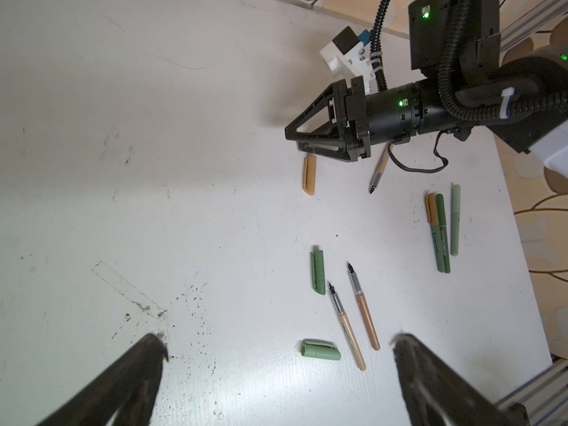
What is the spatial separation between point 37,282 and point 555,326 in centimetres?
96.1

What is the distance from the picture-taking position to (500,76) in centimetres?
21.0

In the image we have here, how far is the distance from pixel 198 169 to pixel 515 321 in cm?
68.3

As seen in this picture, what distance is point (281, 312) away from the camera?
0.32 metres

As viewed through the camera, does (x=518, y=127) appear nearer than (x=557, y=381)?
Yes

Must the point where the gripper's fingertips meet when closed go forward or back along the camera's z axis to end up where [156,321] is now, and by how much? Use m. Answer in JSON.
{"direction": "forward", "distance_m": 0.165}

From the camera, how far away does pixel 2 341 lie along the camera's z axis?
0.21 m

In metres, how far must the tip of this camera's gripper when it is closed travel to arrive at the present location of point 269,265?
0.23

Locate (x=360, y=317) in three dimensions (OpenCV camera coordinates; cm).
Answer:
(11.6, 14.7, 36.1)

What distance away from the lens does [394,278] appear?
1.311 feet

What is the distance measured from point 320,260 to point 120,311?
24.3 centimetres

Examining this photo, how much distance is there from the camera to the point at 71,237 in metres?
0.24

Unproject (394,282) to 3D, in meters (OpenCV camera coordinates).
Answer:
(0.184, 0.108, 0.398)

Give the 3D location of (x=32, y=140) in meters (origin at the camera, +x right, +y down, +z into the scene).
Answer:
(-0.263, -0.071, 0.244)

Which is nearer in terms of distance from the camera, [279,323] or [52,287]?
[52,287]

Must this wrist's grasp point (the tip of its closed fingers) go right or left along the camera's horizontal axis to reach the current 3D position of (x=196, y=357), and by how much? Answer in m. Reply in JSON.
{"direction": "left", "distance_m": 0.097}

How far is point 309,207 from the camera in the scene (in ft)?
1.18

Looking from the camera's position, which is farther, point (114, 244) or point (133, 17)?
point (133, 17)

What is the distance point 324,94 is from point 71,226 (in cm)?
30.8

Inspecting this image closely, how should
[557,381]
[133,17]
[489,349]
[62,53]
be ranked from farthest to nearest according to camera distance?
[557,381] → [489,349] → [133,17] → [62,53]

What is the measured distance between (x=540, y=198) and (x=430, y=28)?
0.60 meters

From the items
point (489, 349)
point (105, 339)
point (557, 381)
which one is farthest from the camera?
point (557, 381)

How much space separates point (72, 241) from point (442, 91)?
40.5cm

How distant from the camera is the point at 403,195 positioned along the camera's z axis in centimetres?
44.1

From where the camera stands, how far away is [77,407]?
60mm

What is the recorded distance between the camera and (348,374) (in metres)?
0.34

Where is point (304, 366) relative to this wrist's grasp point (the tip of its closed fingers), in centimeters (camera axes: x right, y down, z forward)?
(2.9, 13.8, 22.0)
